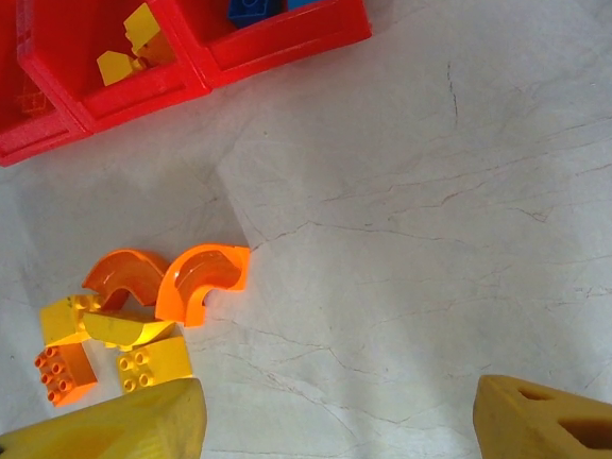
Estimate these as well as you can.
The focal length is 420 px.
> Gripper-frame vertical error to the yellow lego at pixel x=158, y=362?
down: 14 centimetres
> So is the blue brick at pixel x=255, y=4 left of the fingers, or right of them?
left
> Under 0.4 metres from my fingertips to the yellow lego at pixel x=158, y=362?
yes
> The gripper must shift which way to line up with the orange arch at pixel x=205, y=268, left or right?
left
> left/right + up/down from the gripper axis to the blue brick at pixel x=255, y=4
left: 6 centimetres; up: 9 centimetres
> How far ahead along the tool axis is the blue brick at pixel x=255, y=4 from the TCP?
approximately 27 centimetres
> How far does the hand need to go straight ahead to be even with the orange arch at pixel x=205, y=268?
approximately 20 centimetres
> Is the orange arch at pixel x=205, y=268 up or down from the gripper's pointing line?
down
